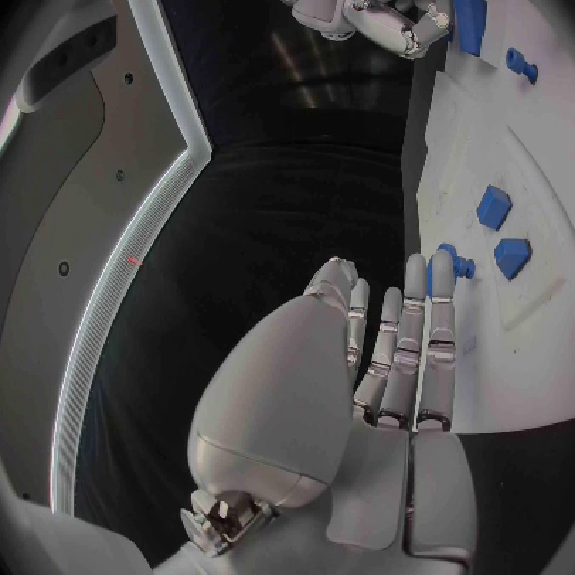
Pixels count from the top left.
Operator: Is it point (196, 115) or the small blue peg at (462, 268) that's farther from the camera?
Robot: point (196, 115)
Operator: How far do you reckon point (196, 115) is from the small blue peg at (462, 268)? A rough figure will do. Spell it out.
Robot: one hundred eighty-nine centimetres
Operator: Give me the range from the camera to point (441, 194). A rough figure will do. Spell it out.
Robot: nineteen centimetres
Operator: What's the distance to point (351, 221) from the camera position? A rough figure will do. Spell it out.
Robot: seventy-six centimetres
Operator: Range to point (257, 128)? A rough figure will do. Spell it out.
Robot: one hundred twenty-seven centimetres
